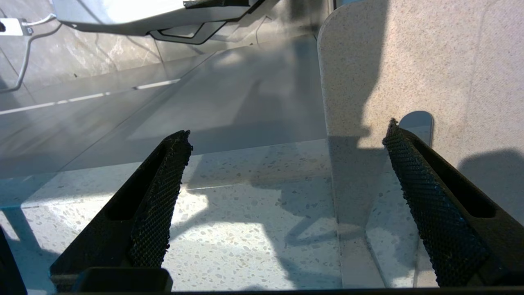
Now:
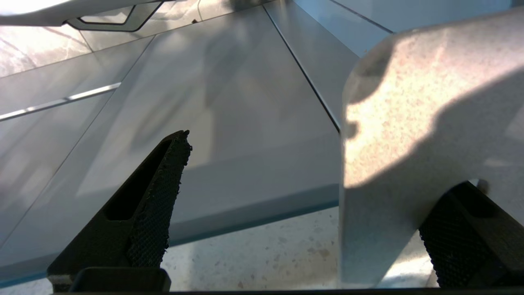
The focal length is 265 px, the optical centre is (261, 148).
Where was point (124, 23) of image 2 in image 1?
[192, 37]
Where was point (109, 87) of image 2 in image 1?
[169, 81]
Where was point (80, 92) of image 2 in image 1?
[145, 84]
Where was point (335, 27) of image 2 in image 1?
hidden
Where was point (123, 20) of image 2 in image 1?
[191, 35]
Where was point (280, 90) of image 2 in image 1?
[309, 86]
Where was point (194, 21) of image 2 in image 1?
[251, 44]
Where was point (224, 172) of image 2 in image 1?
[246, 132]
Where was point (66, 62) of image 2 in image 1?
[140, 68]
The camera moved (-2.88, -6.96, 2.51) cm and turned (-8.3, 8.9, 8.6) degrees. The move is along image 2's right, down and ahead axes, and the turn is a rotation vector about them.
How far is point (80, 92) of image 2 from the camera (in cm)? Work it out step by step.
In image 1: (145, 84)
Lens distortion: small
Without the rotation = (145, 84) rotated by (8.3, -8.9, -8.6) degrees = (72, 58)
Shift in y = 58 - 92 = -34 px
Pixels from centre = 58 - 148 = -90 px
Depth = (focal length * move down - pixels from centre * move ahead) / shift = (265 * (-6.96) - (-90) * 2.51) / (-34) = (-1844.4 - (-225.9)) / (-34) = -1618.5 / (-34) = 47.6 cm
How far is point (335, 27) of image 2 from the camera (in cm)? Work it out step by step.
In image 1: hidden, so can't triangulate
Depth ≈ 40.2 cm
